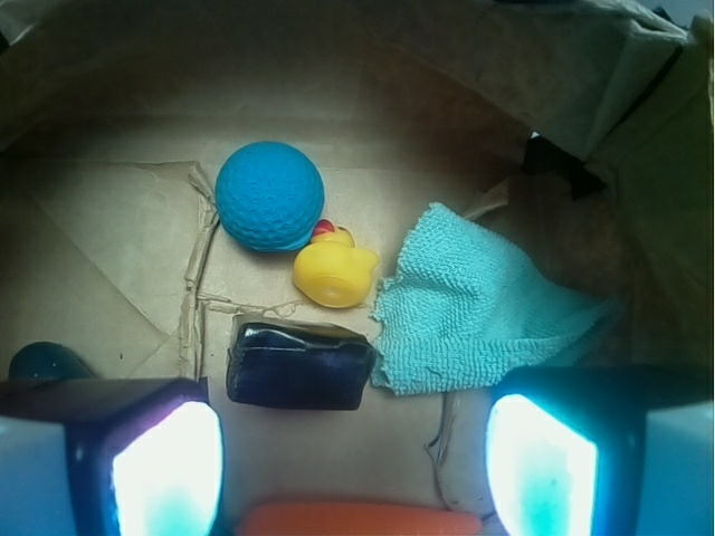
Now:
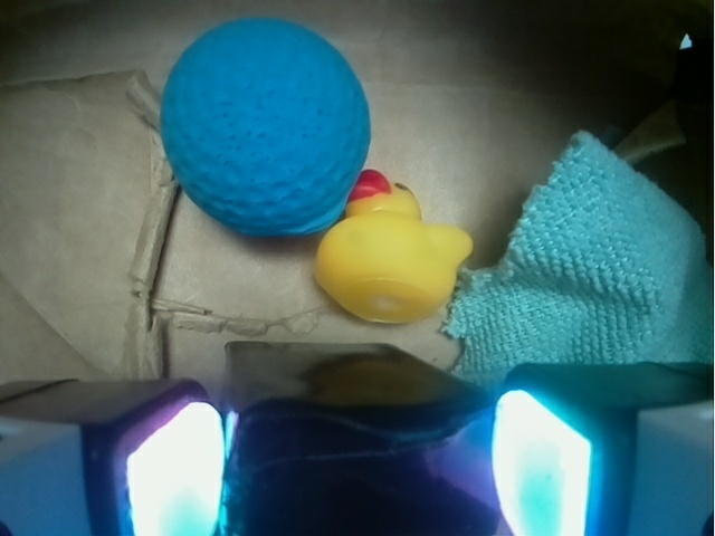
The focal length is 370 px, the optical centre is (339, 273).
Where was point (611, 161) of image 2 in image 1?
[450, 217]
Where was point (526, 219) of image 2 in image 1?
[405, 247]
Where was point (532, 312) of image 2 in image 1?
[418, 301]
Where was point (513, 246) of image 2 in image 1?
[399, 262]
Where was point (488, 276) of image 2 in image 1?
[392, 280]
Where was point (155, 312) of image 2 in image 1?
[199, 300]
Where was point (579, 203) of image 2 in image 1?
[432, 239]
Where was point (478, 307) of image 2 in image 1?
[390, 301]
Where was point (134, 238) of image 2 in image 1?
[188, 256]
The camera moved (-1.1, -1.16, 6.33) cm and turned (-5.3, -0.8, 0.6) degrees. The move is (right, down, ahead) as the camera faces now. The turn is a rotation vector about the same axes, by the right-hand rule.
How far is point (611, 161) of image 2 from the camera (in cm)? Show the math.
Match in image 1: (450, 217)
Lens distortion: too large to triangulate
Estimated depth ~ 7.1 cm
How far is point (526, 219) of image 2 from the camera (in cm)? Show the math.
Match in image 1: (405, 247)
Lens distortion: small
Without the rotation = (405, 247) rotated by (5.3, 0.8, -0.6) degrees = (411, 211)
Parallax in x = 411 - 526 = -115 px
Pixels from centre = 411 - 339 = 72 px
Depth = (focal length * move right - pixels from centre * move ahead) / parallax = (370 * (-1.1) - 72 * 6.33) / (-115) = (-407 - 455.76) / (-115) = -862.76 / (-115) = 7.5 cm
